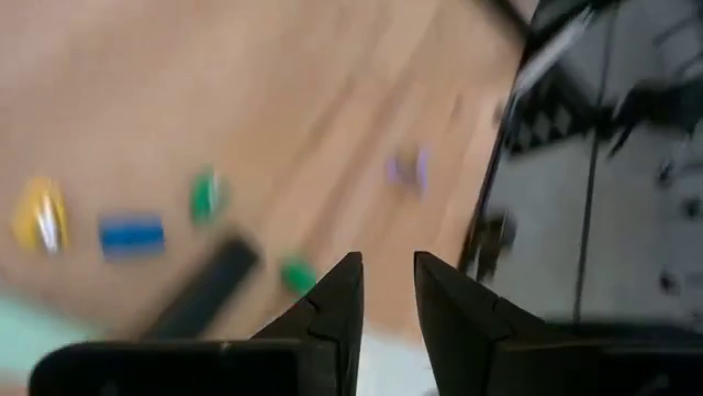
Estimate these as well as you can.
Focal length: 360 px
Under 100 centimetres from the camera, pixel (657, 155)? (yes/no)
No
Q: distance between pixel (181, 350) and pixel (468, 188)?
476 millimetres
